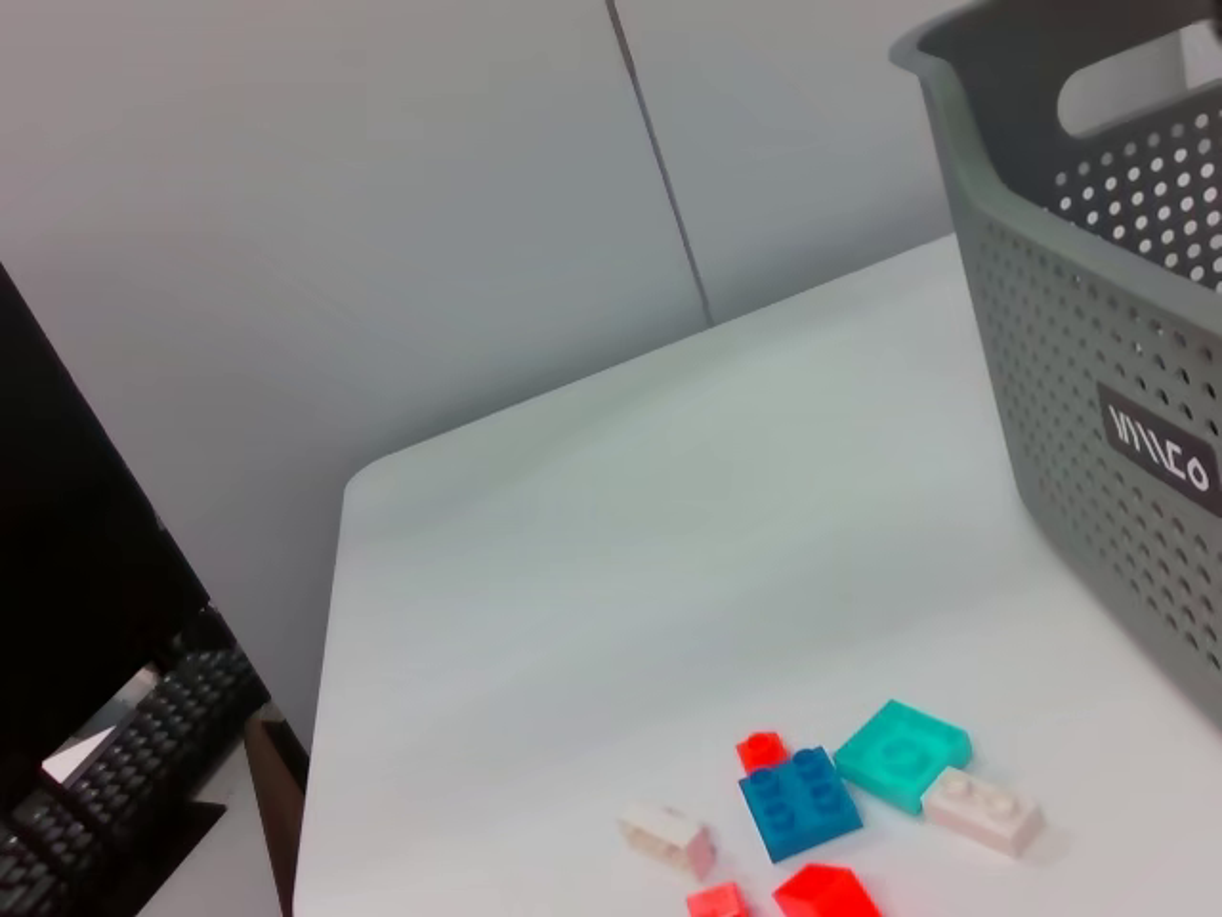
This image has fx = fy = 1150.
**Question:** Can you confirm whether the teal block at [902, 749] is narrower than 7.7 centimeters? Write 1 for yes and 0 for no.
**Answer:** 1

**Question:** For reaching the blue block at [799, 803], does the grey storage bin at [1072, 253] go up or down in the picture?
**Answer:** Down

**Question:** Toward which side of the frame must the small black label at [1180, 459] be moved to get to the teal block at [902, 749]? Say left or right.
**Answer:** Left

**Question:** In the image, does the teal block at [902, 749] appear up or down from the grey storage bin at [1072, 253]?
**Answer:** Down

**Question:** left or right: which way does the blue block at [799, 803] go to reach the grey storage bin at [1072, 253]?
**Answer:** Right

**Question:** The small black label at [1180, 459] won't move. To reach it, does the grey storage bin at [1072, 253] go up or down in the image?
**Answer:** Down

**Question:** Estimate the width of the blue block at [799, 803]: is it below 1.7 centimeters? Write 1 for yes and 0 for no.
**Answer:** 0

